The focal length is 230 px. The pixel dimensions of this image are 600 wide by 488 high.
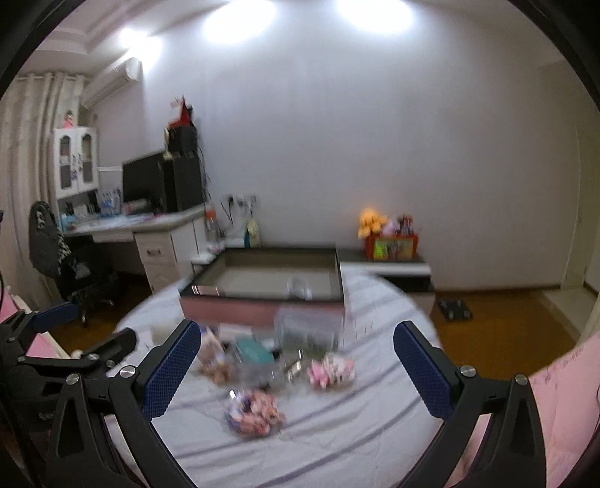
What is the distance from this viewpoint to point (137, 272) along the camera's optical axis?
1.96 m

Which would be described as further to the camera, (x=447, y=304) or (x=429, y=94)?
(x=447, y=304)

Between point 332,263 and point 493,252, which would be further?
point 493,252

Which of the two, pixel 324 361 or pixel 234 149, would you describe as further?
pixel 234 149

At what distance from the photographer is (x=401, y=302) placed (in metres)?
0.39

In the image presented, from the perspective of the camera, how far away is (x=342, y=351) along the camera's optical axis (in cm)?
29.0

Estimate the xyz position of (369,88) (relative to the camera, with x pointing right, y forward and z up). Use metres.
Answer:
(0.472, 1.127, 1.070)

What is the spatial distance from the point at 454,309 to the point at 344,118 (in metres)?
1.51

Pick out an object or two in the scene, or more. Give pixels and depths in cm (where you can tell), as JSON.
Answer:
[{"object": "multicoloured packet", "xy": [253, 411], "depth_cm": 19.1}, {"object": "clear container", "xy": [306, 330]}, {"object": "pink toy", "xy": [332, 372], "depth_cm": 23.4}, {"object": "low cabinet", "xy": [390, 268], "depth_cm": 120.1}]

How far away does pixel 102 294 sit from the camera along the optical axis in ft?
4.71

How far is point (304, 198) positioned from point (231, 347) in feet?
4.26

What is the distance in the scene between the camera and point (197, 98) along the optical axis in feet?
4.18

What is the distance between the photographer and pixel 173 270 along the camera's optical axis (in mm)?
1183

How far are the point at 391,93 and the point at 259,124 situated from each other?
35.21 inches

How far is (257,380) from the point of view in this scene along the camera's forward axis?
24.8 centimetres

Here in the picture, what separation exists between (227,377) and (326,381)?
120 millimetres

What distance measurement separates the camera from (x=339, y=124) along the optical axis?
124.9 centimetres

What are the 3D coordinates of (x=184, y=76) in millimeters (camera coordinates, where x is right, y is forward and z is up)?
(-851, 1211, 1383)
